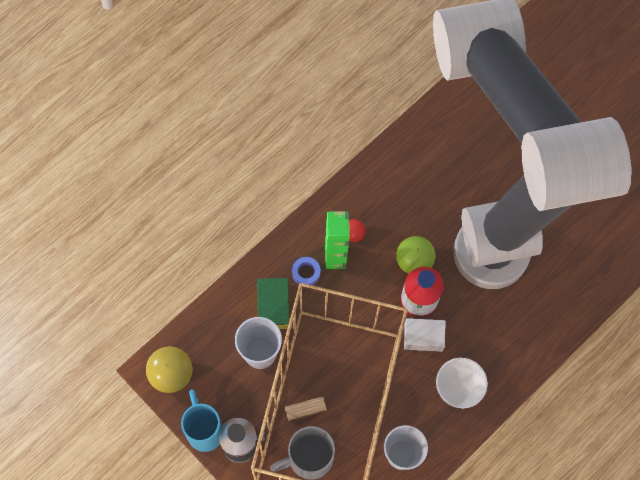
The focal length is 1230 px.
the cup @ (x=258, y=341) distance to camera - 2.26 metres
the bottle @ (x=238, y=440) depth estimate - 2.06 metres
the ball @ (x=356, y=230) camera depth - 2.28 metres
